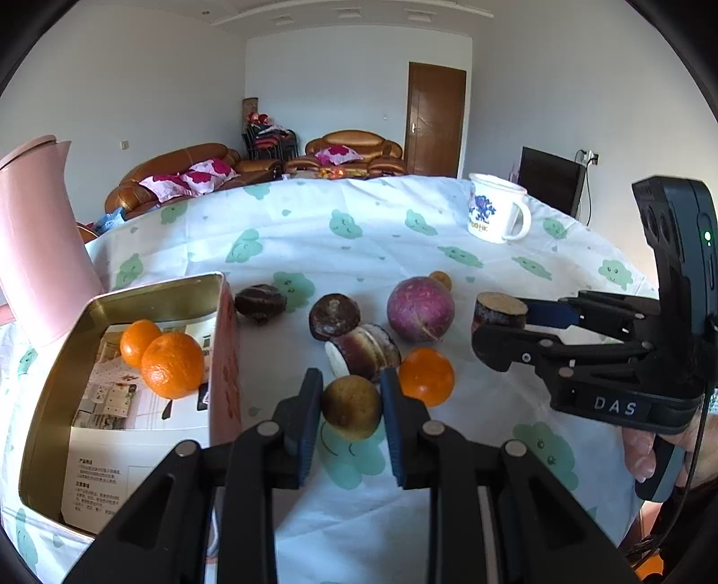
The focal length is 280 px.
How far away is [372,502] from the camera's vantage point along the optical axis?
0.115 meters

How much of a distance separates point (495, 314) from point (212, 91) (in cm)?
429.7

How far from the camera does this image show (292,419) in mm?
82

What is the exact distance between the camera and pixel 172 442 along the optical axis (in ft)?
0.424

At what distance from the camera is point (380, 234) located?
383 mm

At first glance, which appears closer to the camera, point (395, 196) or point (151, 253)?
point (151, 253)

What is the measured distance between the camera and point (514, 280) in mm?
294

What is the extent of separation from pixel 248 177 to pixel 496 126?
9.941 feet

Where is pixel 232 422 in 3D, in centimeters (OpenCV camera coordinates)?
(-6.6, 6.4, 13.3)

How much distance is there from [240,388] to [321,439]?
67 mm

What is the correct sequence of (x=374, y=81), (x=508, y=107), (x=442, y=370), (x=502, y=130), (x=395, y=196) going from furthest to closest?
(x=374, y=81)
(x=502, y=130)
(x=508, y=107)
(x=395, y=196)
(x=442, y=370)

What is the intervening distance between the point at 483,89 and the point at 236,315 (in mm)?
4226

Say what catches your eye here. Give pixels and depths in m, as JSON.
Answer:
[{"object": "tin", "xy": [134, 292], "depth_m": 0.183}]

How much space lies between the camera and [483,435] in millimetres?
144

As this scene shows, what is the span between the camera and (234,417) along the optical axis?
0.459 feet

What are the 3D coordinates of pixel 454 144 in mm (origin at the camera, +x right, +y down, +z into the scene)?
(1613, -2536, 3526)

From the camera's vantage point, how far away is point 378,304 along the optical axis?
249 millimetres

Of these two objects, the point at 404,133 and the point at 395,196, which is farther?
the point at 404,133
